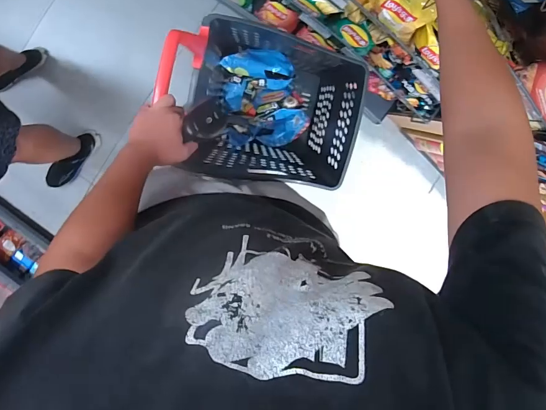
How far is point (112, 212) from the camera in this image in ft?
1.427

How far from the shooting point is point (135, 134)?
1.914 ft

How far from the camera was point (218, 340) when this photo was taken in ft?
0.758

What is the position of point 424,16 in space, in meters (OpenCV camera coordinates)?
(0.302, -0.358, 0.622)

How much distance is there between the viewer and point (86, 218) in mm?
418

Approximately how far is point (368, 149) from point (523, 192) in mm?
1591

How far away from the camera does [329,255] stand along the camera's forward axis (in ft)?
1.466

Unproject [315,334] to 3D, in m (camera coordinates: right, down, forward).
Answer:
(0.031, 0.087, 0.250)

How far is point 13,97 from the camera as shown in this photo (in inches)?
50.92

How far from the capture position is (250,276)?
30.3 centimetres

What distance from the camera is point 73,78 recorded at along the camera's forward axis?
1.286 m

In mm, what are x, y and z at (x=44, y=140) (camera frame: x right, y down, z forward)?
(-727, -231, 1070)

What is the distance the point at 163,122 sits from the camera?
61.4 cm
